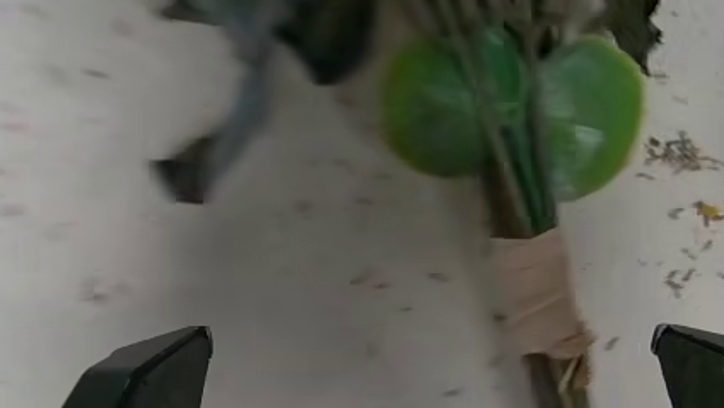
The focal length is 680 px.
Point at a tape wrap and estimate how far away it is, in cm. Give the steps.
Pixel: (538, 291)
Edge pixels: (524, 240), (553, 356)
Apparent span = √((553 - 524)² + (356 - 240)²) = 120 px
Real span ≈ 2.3 cm
Distance from the camera = focal length · real span / apparent span = 680 · 2.3 / 120 = 13.0 cm
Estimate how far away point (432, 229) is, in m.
0.142
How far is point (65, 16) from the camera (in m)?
0.133
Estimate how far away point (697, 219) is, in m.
0.152
